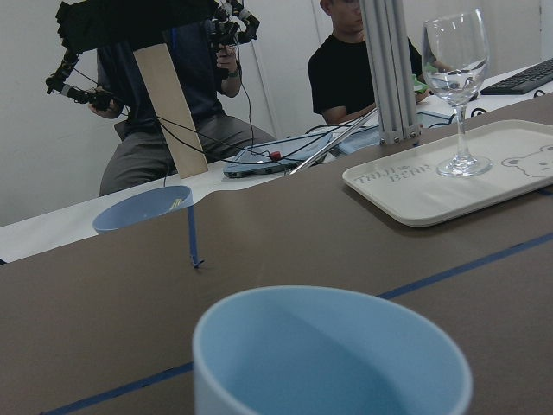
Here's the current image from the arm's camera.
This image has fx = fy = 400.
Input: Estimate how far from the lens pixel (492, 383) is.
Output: 10.4in
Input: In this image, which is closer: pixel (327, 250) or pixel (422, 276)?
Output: pixel (422, 276)
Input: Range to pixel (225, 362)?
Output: 6.2in
